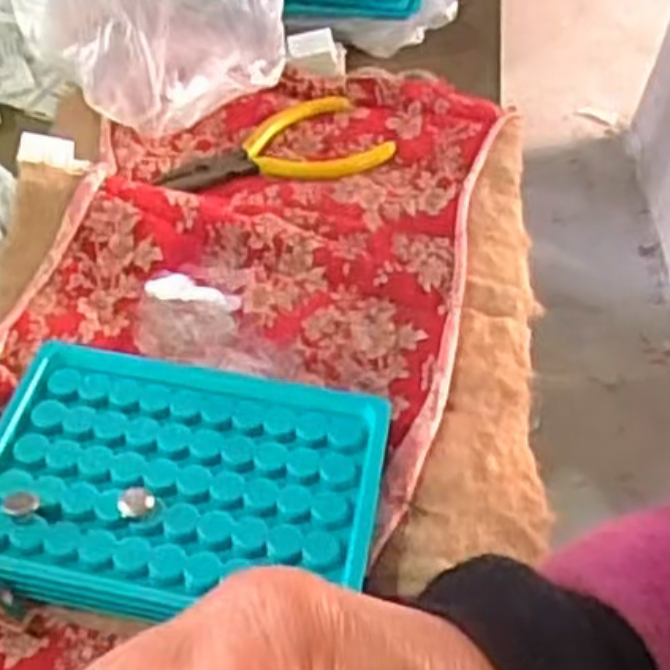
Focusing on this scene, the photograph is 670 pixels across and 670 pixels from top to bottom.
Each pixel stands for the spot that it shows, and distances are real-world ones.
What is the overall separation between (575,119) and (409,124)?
4.513 feet

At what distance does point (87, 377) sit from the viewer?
0.374 m

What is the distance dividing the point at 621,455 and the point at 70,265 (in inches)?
39.28

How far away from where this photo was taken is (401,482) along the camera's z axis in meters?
0.370

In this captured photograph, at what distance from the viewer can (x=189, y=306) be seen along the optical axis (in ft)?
1.396

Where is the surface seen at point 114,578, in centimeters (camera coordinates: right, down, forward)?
(-6.9, 7.6, 32.2)

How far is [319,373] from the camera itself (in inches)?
16.25

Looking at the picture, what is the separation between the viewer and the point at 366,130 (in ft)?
1.725

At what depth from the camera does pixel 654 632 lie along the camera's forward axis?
26.8 cm

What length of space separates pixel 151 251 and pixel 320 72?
0.176 meters

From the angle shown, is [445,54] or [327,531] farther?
[445,54]

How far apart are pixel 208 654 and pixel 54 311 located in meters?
0.223

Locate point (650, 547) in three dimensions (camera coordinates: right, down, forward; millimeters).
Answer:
(88, 59, 296)

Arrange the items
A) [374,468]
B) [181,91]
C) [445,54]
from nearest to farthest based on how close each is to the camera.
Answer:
1. [374,468]
2. [181,91]
3. [445,54]

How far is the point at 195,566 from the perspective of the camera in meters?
0.325

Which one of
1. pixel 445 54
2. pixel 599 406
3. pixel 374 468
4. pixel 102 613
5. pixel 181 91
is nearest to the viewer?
pixel 102 613

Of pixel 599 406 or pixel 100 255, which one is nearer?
pixel 100 255

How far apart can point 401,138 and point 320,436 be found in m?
0.215

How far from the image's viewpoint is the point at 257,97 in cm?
52.9

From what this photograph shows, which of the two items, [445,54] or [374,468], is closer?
[374,468]

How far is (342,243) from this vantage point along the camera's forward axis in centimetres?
46.4

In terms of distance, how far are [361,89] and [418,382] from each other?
206 mm

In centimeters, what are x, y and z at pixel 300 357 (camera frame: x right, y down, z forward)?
(-1.4, 0.9, 41.7)
